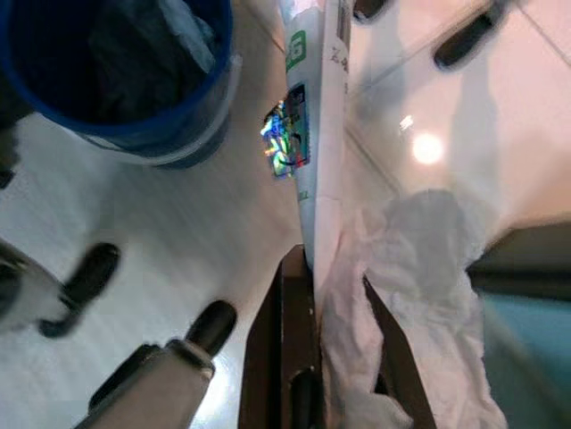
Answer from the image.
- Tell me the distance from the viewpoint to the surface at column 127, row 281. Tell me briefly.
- Roughly 26.5 inches from the viewpoint.
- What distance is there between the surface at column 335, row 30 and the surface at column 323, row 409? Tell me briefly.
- Estimated: 3.8 inches.
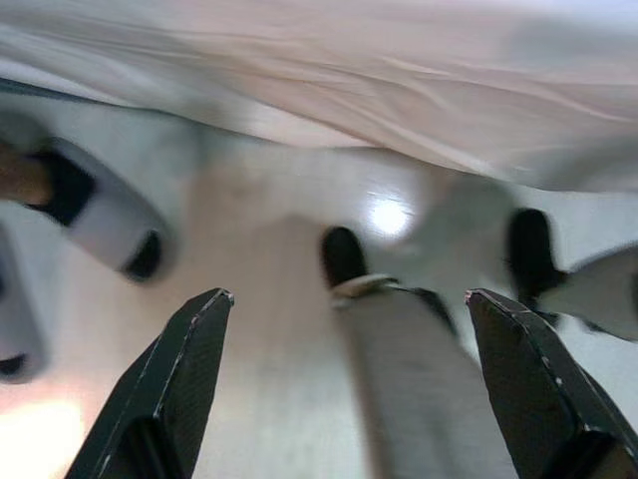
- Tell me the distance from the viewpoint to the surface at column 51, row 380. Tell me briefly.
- Roughly 24.8 inches from the viewpoint.
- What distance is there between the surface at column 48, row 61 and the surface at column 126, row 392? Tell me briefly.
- Estimated: 15.6 inches.
